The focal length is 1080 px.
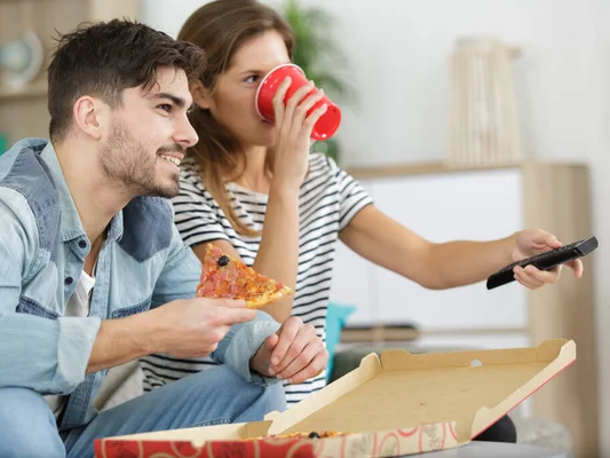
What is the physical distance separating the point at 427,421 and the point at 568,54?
8.23ft

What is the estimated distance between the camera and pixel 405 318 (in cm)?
344

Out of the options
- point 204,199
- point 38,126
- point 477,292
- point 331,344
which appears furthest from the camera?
point 38,126

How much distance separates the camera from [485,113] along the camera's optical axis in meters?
3.43

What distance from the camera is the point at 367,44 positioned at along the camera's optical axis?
12.5ft

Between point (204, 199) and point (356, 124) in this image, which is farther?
point (356, 124)

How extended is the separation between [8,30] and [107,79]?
2.87 metres

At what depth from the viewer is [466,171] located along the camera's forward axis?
11.0ft

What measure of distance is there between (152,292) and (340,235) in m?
0.55

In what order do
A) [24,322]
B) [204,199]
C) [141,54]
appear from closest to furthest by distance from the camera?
[24,322], [141,54], [204,199]

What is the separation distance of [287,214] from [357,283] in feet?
5.46

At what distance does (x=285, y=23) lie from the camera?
207 cm

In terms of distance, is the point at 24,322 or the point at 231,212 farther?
the point at 231,212

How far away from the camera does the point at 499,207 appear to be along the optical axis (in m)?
3.31

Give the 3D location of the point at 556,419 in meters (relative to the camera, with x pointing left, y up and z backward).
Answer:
(-0.76, -0.57, -3.25)

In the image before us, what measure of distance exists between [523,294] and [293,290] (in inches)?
58.7

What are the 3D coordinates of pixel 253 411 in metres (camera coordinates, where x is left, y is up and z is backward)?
(0.08, -0.27, -1.59)

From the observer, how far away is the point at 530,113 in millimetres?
3595

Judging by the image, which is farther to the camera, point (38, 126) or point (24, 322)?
point (38, 126)

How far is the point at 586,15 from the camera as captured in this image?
11.5 ft

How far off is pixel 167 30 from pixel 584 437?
6.82 ft

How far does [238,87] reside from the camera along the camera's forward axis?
1.99m

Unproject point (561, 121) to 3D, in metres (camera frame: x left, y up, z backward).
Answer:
(-0.84, 0.35, -3.55)
